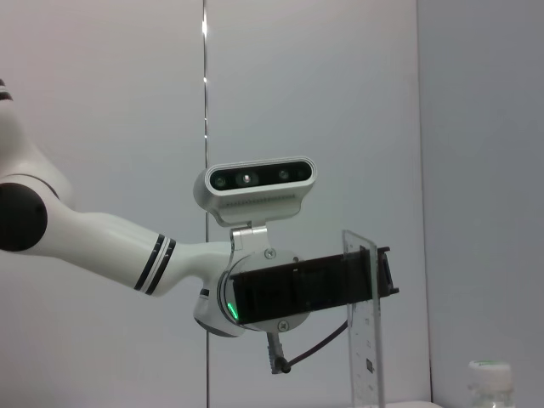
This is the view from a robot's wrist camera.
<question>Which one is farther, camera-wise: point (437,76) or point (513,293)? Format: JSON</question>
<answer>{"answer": "point (437,76)"}</answer>
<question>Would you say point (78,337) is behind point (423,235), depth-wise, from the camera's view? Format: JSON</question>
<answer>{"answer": false}</answer>
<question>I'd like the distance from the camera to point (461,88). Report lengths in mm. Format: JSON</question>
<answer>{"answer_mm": 865}</answer>
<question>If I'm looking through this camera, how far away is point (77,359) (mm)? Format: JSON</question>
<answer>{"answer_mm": 806}</answer>
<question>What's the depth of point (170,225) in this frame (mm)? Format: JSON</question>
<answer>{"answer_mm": 845}</answer>
